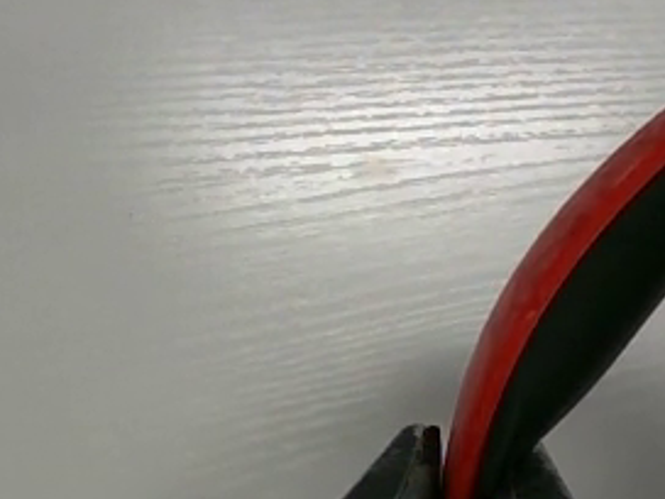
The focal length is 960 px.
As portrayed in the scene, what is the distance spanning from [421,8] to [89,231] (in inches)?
3.91

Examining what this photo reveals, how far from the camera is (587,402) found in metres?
0.241

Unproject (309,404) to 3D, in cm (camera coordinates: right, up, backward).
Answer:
(-0.5, -3.7, -23.0)

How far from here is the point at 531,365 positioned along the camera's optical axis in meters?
0.112

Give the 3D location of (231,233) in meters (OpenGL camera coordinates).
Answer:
(-0.023, 0.003, -0.234)

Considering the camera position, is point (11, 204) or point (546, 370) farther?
point (11, 204)

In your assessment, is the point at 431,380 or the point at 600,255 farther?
the point at 431,380

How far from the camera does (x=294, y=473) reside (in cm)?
22.6

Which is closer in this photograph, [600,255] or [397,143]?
[600,255]

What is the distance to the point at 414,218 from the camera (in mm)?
242

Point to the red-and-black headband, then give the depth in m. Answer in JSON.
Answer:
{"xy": [627, 194], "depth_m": 0.109}

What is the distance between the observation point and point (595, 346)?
11.4cm

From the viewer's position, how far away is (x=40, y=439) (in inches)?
8.65

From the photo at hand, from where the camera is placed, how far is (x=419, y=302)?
23.8 cm

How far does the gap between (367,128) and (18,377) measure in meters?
0.099

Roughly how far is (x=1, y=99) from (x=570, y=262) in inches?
6.34

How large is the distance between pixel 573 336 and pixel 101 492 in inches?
5.52

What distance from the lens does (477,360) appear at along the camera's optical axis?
11.8 cm
